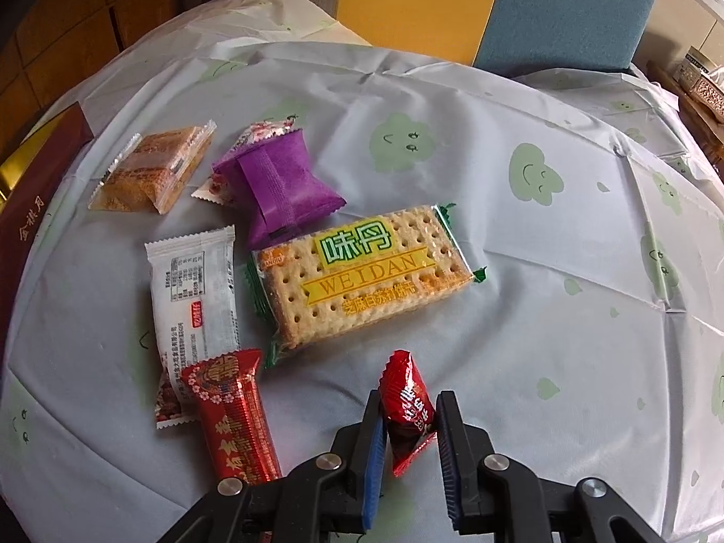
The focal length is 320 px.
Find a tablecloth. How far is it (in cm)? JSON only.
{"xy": [577, 287], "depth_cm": 17.6}
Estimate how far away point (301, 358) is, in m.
0.135
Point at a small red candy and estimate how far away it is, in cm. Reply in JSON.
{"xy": [406, 404], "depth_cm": 10.7}
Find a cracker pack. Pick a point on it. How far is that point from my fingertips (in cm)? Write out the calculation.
Where the fingertips would meet: pixel (413, 402), depth: about 12.9 cm
Cracker pack: pixel (360, 272), depth: about 13.7 cm
Forward = object depth - fingertip depth = 13.7 - 12.9 = 0.8 cm
Right of the fingertips: about -2.3 cm
Down from the fingertips: about -5.4 cm
Total distance = sqrt(forward^2 + right^2 + down^2) = sqrt(0.8^2 + (-2.3)^2 + (-5.4)^2) = 5.9 cm
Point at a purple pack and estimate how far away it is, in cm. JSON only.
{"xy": [282, 189], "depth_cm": 14.1}
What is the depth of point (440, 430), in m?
0.104
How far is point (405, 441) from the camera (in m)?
0.111
